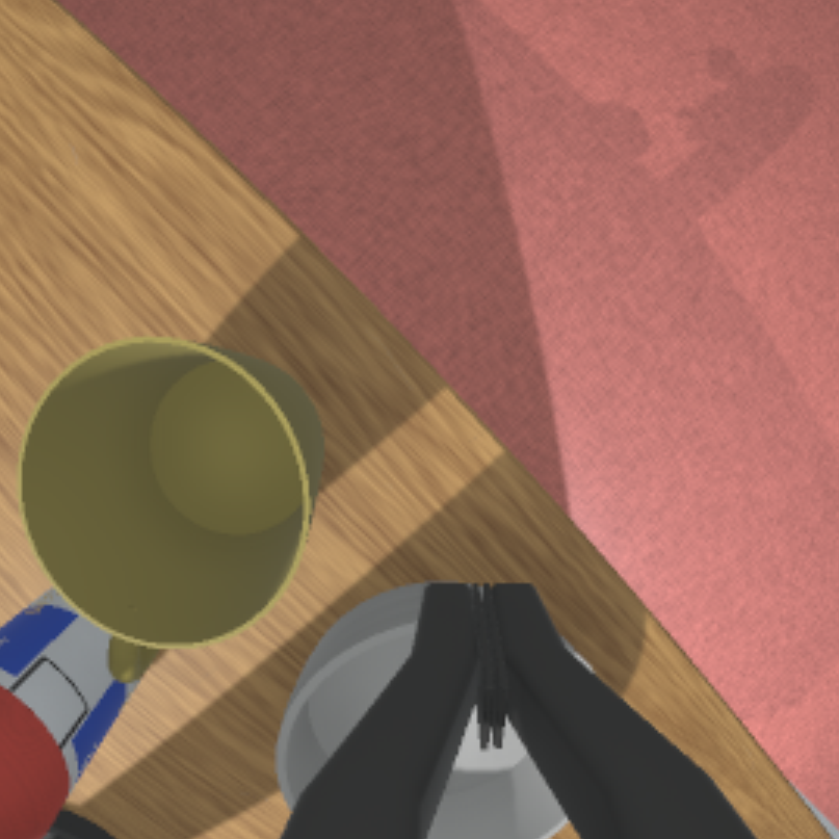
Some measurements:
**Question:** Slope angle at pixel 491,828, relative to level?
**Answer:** 84°

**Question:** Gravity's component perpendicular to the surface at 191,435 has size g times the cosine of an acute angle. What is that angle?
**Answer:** 0°

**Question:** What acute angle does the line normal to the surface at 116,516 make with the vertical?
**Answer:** 88°

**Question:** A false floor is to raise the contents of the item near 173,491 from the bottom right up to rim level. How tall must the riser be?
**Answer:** 96 millimeters

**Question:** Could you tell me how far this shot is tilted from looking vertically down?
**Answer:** 8°

